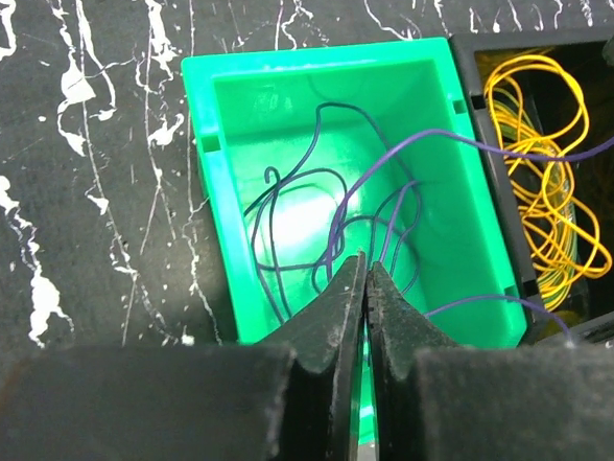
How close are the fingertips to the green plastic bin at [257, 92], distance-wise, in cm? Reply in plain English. Roughly 9.5 centimetres.
